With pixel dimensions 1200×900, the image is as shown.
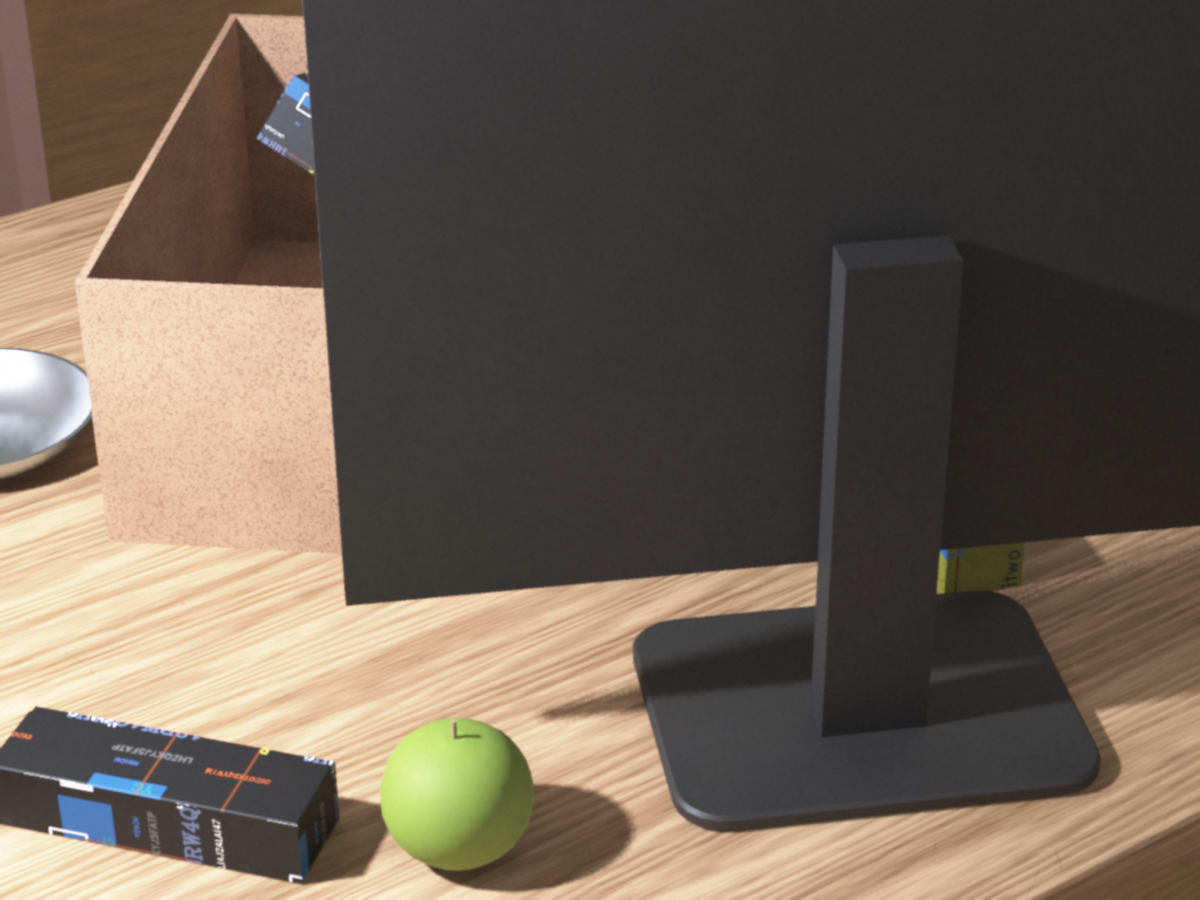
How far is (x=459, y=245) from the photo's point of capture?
1.147m

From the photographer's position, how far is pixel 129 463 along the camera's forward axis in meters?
1.440

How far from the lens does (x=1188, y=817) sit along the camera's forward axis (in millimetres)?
1259

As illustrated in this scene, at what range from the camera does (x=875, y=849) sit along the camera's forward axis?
4.066ft

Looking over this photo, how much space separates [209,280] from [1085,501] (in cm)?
64.3

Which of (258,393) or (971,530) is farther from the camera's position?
(258,393)

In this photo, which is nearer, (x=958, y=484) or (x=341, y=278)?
(x=341, y=278)

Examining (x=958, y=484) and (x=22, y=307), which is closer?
(x=958, y=484)

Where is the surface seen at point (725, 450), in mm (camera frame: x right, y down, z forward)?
(61, 0, 1228)

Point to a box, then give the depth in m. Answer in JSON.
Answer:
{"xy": [168, 793], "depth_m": 1.219}

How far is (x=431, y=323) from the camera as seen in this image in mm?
1166

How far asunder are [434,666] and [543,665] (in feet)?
0.192

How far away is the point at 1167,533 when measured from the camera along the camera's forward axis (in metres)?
1.472

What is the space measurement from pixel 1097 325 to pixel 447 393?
315 mm

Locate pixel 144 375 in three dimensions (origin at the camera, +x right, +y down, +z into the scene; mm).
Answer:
(-252, -41, 1407)

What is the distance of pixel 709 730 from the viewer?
130.3 centimetres

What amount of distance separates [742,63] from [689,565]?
268mm

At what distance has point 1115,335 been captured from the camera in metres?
1.228
